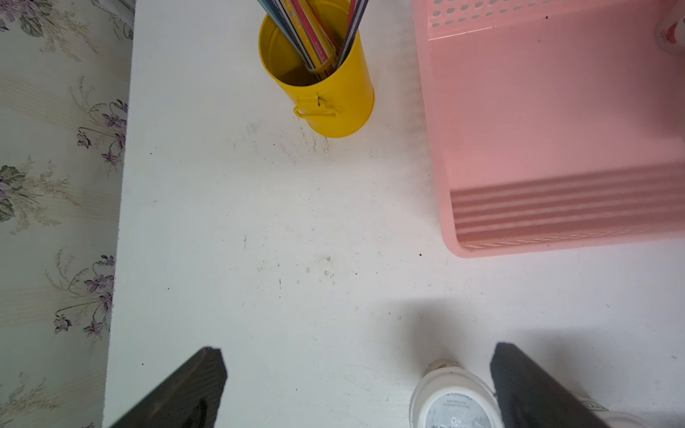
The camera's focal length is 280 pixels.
In this image, the depth of the white-lidded cup at (457,413) is roughly 9 in.
The white-lidded cup at (457,413) and the surface at (145,69) sit about 21 in from each other.
The surface at (287,224) has a depth from the camera of 14 in.
The surface at (116,347) lies at roughly 15 in from the camera.
Along the camera's viewing axis, the surface at (142,129) is 16 in out.
